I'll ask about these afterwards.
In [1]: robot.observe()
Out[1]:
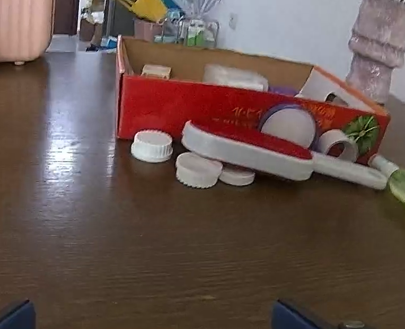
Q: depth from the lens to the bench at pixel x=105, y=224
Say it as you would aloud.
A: twenty-eight centimetres
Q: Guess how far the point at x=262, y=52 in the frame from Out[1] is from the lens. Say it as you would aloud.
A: one hundred eighty centimetres
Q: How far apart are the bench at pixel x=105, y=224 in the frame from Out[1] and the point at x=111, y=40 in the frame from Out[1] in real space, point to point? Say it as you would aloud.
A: three hundred three centimetres
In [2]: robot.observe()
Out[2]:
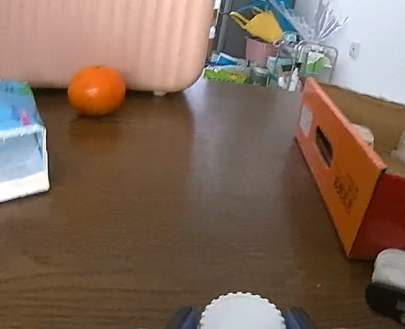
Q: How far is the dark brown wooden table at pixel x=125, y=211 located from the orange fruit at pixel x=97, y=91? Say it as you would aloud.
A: seventeen centimetres
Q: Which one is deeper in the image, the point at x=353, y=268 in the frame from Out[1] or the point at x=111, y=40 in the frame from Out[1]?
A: the point at x=111, y=40 in the frame from Out[1]
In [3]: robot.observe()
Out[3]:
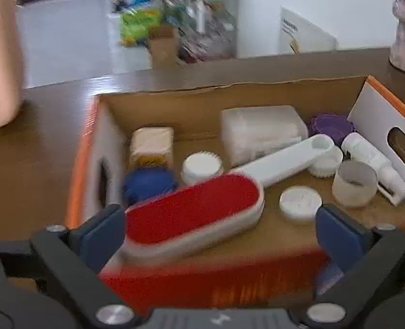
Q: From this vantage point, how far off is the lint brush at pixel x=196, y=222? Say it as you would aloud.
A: twenty-nine centimetres
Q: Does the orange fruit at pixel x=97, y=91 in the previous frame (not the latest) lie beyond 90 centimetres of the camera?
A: no
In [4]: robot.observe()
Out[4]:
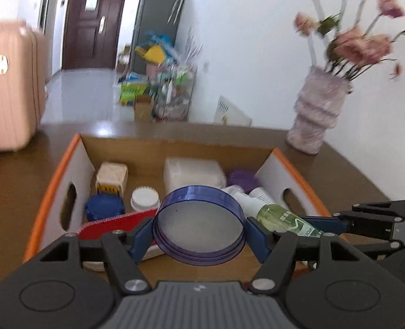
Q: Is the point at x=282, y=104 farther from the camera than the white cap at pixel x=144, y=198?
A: yes
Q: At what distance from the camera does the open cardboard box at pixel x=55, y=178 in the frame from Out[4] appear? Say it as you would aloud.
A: twenty centimetres
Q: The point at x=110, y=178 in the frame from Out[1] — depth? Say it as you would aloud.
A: thirty-four centimetres
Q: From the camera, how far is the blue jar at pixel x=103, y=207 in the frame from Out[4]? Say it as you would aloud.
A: twenty-five centimetres
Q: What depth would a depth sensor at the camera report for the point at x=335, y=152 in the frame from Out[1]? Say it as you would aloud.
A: forty-four centimetres
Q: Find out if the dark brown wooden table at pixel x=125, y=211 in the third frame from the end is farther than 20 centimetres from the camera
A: yes
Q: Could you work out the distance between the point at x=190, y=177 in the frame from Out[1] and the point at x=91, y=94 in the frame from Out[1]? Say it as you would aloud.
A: twenty-four centimetres
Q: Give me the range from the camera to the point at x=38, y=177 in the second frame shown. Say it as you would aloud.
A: twenty-six centimetres
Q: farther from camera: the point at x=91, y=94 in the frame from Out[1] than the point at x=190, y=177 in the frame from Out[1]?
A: yes
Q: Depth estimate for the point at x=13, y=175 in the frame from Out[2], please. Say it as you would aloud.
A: twenty-five centimetres
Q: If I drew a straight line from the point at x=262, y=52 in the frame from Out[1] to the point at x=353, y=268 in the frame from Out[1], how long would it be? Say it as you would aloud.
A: one hundred sixty-four centimetres
